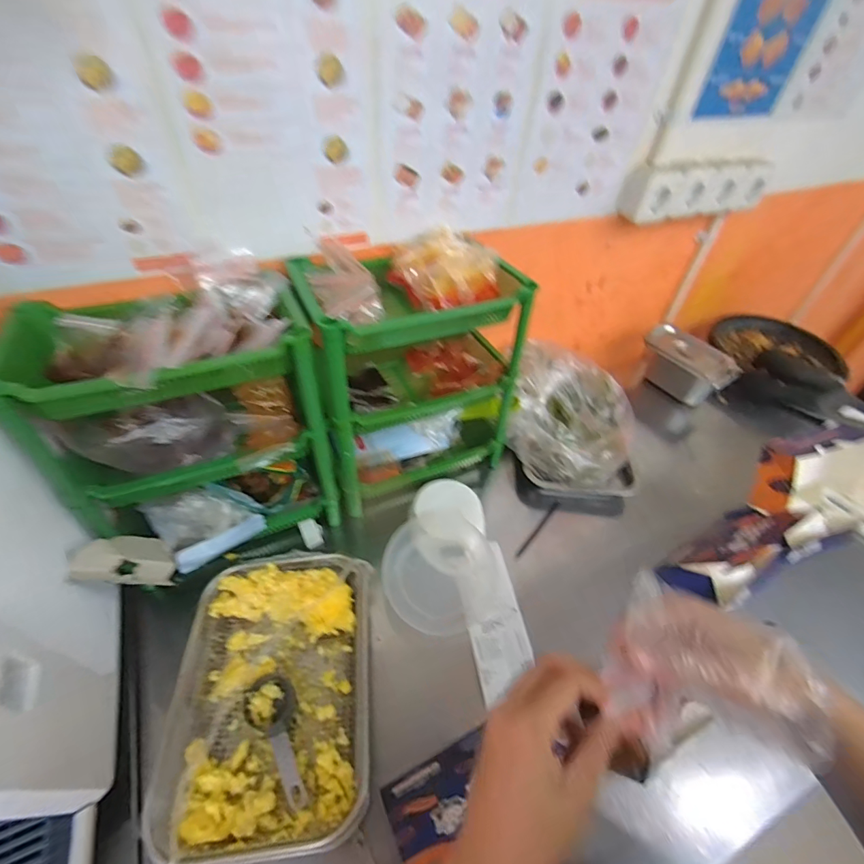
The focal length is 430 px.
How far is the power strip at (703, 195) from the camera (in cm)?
77.4
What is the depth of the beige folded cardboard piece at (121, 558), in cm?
49.9
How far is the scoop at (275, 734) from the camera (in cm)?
47.3
